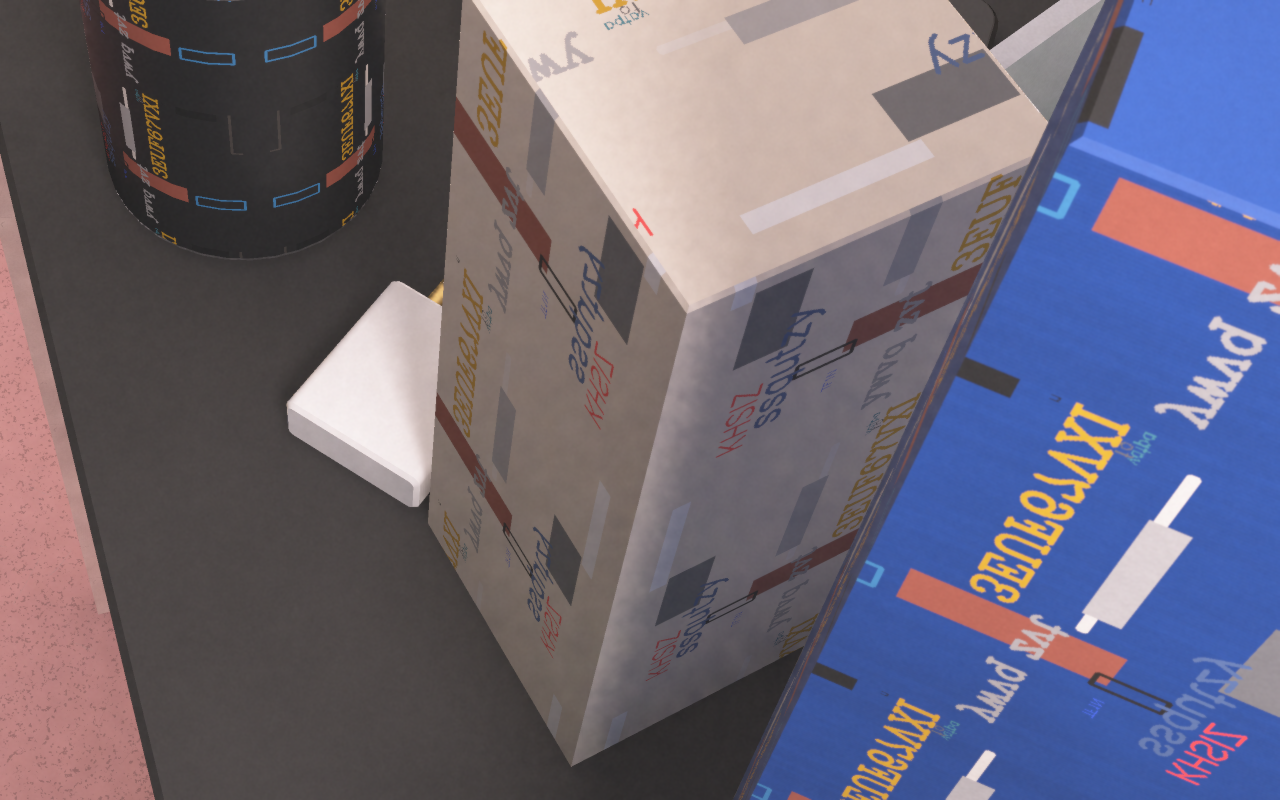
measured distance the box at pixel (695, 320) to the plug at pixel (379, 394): 20.6 cm
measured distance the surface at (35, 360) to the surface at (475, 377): 68.5 cm
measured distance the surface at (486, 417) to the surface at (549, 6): 11.3 cm
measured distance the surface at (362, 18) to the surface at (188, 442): 11.5 cm
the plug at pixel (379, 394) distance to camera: 50.4 cm
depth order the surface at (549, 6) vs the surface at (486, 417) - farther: the surface at (486, 417)
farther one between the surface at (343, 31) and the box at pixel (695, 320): the surface at (343, 31)
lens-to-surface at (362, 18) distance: 48.0 cm
